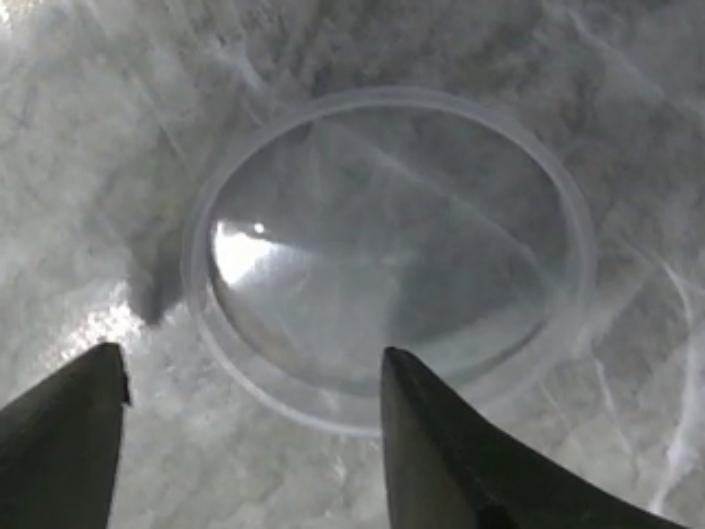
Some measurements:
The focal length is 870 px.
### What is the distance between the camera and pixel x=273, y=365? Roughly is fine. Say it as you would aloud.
Sixteen centimetres.

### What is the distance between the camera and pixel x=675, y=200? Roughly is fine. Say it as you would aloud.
Fourteen centimetres.

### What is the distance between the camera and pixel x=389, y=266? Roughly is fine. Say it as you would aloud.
Fifteen centimetres.

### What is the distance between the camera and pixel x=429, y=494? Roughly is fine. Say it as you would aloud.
Ten centimetres.

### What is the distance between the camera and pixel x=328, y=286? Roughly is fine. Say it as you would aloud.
Fifteen centimetres.

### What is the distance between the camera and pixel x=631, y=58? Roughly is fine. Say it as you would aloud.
Thirteen centimetres.

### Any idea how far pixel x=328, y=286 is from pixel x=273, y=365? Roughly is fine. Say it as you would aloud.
Two centimetres.

